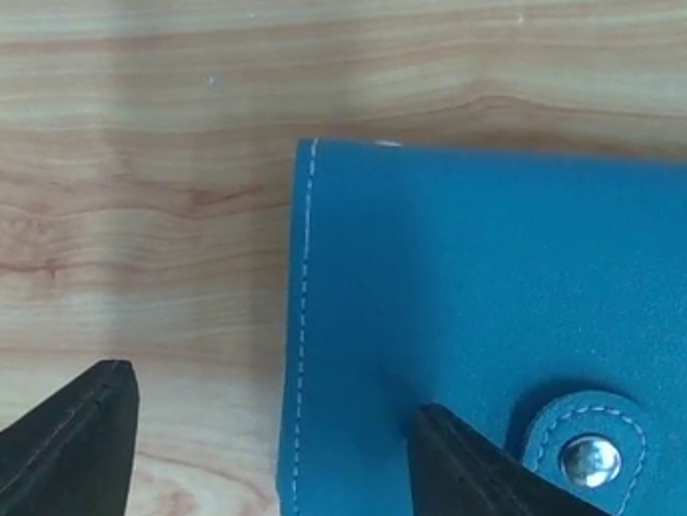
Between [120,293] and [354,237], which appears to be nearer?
[354,237]

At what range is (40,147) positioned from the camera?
0.537 ft

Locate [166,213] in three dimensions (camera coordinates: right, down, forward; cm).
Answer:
(-3.5, -0.9, 16.6)

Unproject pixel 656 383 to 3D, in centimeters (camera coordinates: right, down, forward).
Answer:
(4.9, 2.0, 14.0)

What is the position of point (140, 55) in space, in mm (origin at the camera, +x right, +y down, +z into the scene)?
(-38, -37, 158)

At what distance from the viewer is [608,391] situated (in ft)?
0.461

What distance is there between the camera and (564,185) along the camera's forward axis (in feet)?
0.451

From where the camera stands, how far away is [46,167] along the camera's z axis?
0.165m

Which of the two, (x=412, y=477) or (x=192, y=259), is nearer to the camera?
(x=412, y=477)

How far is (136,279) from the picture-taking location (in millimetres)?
169

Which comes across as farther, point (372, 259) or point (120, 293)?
point (120, 293)

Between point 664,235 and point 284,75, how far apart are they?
70 mm

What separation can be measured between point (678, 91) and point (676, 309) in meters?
0.041

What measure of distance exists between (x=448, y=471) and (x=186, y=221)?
77 millimetres

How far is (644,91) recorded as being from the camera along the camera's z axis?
0.155 m

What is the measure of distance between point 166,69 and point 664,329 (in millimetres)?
96

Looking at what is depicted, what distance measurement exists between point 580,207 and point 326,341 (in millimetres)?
45

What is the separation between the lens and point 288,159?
161mm

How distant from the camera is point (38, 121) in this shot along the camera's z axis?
0.163 m

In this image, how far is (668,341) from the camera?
139 mm
